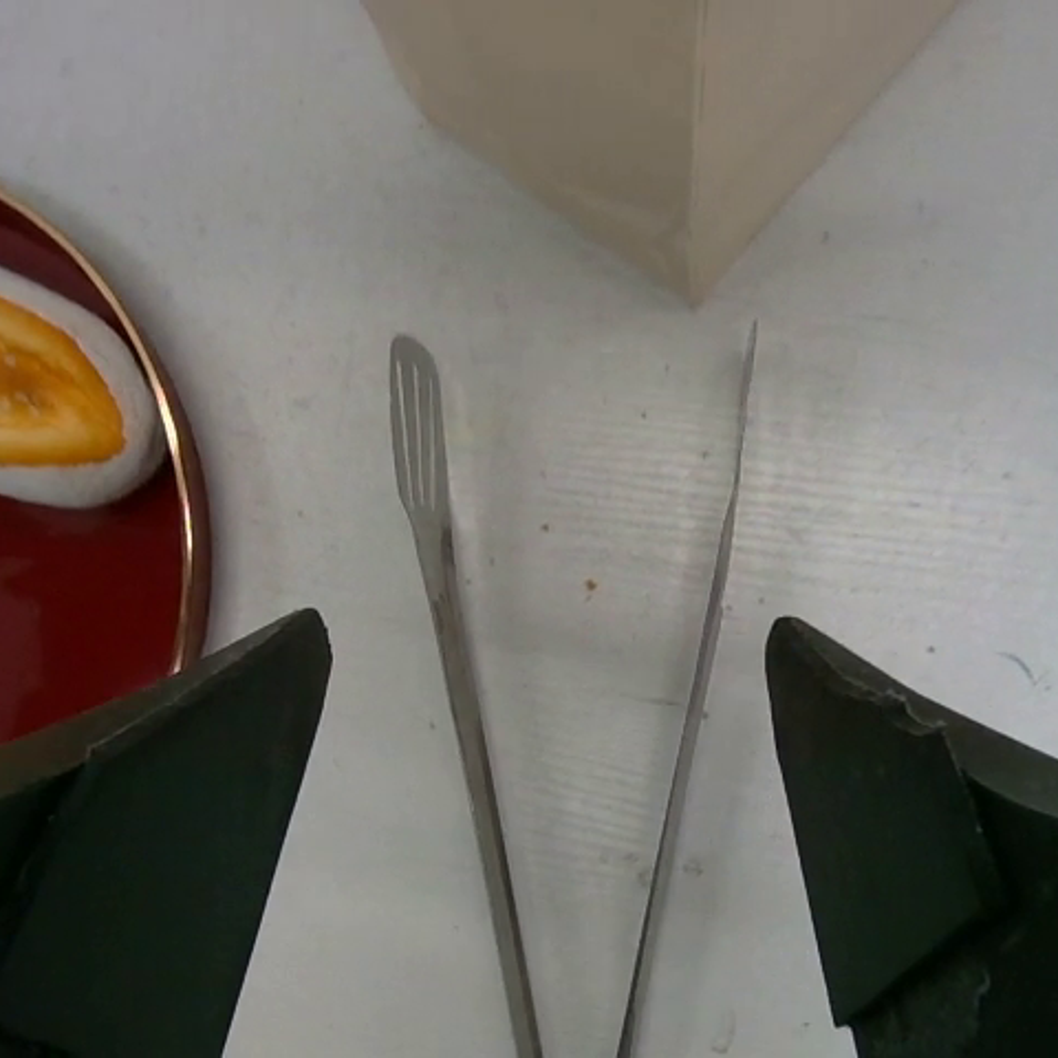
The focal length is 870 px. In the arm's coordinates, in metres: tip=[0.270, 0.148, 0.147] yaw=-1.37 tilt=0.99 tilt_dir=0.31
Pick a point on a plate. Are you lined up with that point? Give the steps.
Plate: pixel (23, 616)
Spot straight below the gripper: (631, 630)
Error right in the image ≈ -0.221 m
Error up in the image ≈ 0.003 m
Image right, in the arm's axes = (cos(yaw), sin(yaw)) = (cos(-1.37), sin(-1.37)) = (0.199, -0.980)
Image up, in the arm's axes = (-sin(yaw), cos(yaw)) = (0.980, 0.199)
Move = error right × image right + error up × image up = -0.221 × (0.199, -0.980) + 0.003 × (0.980, 0.199) = (-0.041, 0.217) m
New position = tip + move = (0.270, 0.148) + (-0.041, 0.217) = (0.229, 0.365) m
Distance to move = √((-0.041)² + 0.217²) = 0.221 m
Lined up (within 0.02 m)? 0.221 ≥ 0.02, so no
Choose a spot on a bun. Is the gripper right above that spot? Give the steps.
Bun: pixel (9, 395)
Spot straight below the gripper: (631, 630)
Error right in the image ≈ -0.189 m
Error up in the image ≈ 0.071 m
Image right, in the arm's axes = (cos(yaw), sin(yaw)) = (cos(-1.37), sin(-1.37)) = (0.199, -0.980)
Image up, in the arm's axes = (-sin(yaw), cos(yaw)) = (0.980, 0.199)
Move = error right × image right + error up × image up = -0.189 × (0.199, -0.980) + 0.071 × (0.980, 0.199) = (0.032, 0.199) m
New position = tip + move = (0.270, 0.148) + (0.032, 0.199) = (0.302, 0.347) m
Distance to move = √(0.032² + 0.199²) = 0.202 m
Lined up (within 0.02 m)? 0.202 ≥ 0.02, so no
